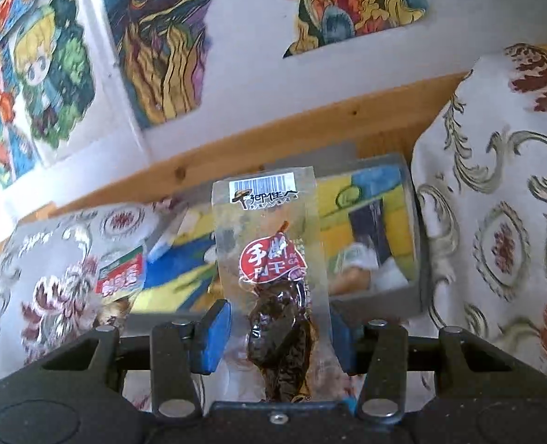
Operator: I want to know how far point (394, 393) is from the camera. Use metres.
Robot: 0.06 metres
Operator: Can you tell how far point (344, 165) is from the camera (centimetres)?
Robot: 46 centimetres
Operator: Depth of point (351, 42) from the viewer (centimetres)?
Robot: 47 centimetres
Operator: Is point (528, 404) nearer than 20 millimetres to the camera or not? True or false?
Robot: False
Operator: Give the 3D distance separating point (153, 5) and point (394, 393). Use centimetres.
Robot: 65 centimetres
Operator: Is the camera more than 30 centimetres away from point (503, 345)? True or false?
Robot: False
